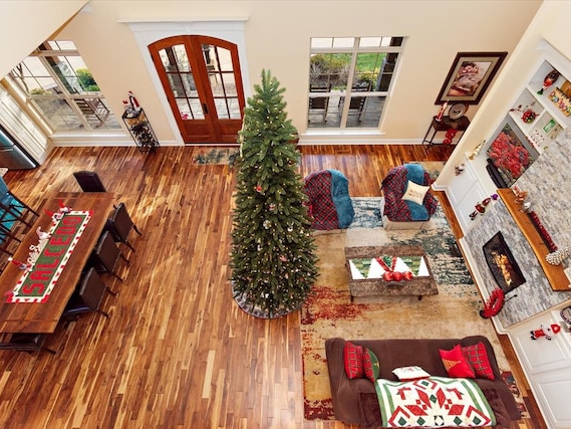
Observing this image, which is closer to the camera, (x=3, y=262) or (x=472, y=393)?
(x=472, y=393)

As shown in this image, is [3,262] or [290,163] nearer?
[290,163]

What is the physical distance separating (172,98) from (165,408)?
15.8 ft

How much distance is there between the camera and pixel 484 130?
4381 mm

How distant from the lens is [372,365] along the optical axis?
3201 mm

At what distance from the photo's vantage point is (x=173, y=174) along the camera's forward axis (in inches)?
229

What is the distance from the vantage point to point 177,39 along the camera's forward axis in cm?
460

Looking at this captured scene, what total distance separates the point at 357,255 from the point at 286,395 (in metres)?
1.96

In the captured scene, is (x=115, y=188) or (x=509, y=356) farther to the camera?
(x=115, y=188)

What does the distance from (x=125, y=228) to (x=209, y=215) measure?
4.22ft

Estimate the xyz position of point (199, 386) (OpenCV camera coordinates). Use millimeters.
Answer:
(-1038, 2067, 3618)

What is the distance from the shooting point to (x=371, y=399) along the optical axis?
2956 mm

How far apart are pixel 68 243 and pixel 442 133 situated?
21.9ft

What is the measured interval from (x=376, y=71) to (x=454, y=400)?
4.85 metres

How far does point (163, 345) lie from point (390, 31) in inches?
214

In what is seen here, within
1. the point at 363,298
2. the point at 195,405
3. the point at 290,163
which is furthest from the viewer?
the point at 363,298

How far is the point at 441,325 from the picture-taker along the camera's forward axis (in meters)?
3.95

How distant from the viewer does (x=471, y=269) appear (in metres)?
4.43

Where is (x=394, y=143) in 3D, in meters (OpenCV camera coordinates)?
(2.27, -1.48, 6.21)

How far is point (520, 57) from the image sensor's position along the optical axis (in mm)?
3597

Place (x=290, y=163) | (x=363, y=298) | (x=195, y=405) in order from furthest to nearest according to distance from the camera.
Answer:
(x=363, y=298) → (x=195, y=405) → (x=290, y=163)

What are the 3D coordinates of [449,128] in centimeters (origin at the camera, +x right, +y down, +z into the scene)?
(305, -161, 558)

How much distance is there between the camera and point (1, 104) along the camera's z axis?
5.27m
